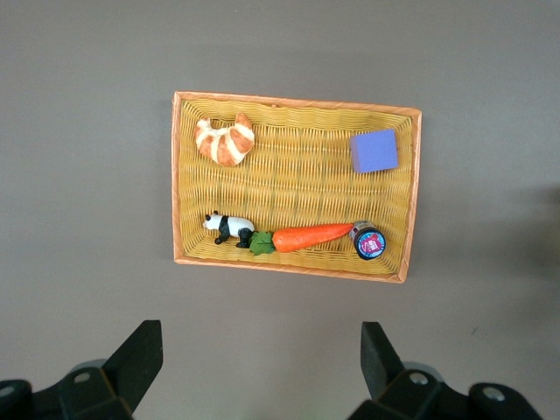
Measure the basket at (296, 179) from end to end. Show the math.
Actual span ≈ 39.7 cm
Edges: (172, 178), (415, 195)
Span in pixels = √((415 − 172)² + (195 − 178)²) = 244 px
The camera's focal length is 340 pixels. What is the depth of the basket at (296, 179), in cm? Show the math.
Distance = focal length × actual span ÷ span in pixels = 340 × 39.7 ÷ 244 = 55.3 cm
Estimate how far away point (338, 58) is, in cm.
57.6
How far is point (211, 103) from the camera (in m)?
0.555
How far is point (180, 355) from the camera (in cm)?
67.0
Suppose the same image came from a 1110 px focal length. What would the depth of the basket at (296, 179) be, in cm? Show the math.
Distance = focal length × actual span ÷ span in pixels = 1110 × 39.7 ÷ 244 = 180.6 cm
